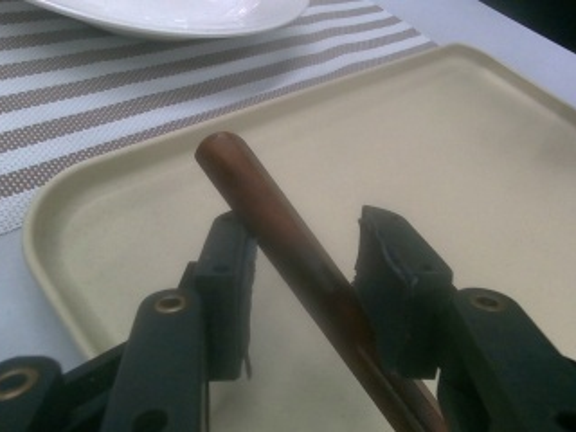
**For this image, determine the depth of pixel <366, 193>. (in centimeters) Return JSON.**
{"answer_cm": 19.7}

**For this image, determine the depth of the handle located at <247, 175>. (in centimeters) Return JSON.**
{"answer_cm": 8.7}

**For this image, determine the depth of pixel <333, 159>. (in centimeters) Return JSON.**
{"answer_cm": 20.5}

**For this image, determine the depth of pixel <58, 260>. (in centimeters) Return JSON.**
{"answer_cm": 12.5}

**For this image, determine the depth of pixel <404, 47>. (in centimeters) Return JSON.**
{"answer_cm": 33.6}

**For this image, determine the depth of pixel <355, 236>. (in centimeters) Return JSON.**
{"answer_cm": 17.6}

